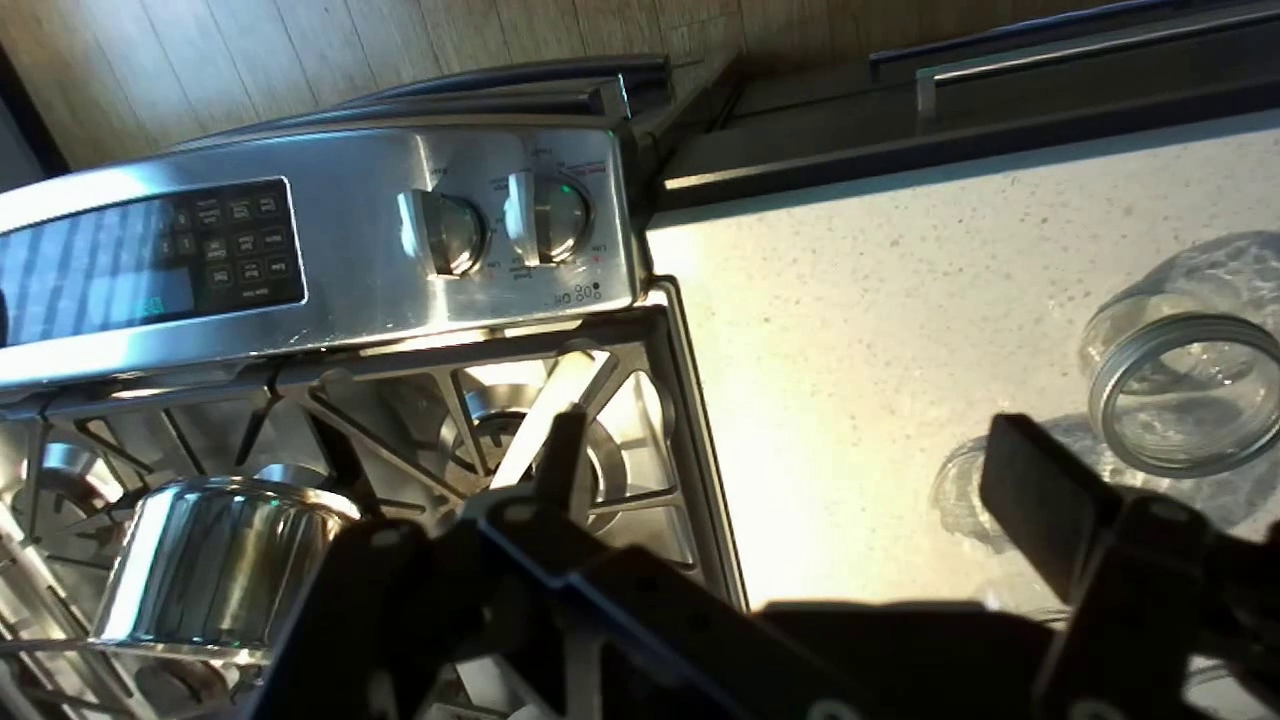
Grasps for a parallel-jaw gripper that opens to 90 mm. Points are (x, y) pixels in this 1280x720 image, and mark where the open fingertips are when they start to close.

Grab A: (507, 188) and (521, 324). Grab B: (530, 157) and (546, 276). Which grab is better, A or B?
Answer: B

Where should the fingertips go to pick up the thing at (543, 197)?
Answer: [[502, 217], [586, 218]]

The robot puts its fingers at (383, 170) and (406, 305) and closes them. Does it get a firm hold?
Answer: No

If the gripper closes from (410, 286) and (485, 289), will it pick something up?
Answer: No

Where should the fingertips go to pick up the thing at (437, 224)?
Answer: [[393, 251], [486, 214]]

